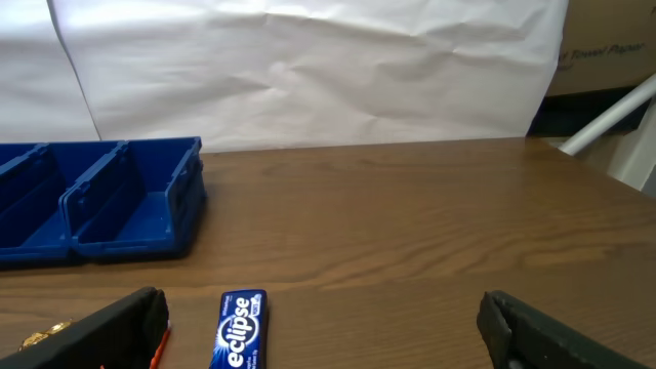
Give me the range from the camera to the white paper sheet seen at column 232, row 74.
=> 21.2 in
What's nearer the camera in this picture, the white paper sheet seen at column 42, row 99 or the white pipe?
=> the white paper sheet
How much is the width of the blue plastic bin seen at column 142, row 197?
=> 6.1 in
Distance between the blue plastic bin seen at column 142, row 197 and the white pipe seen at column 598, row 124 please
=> 37.7 in
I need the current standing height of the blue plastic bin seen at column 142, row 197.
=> 3.3 in
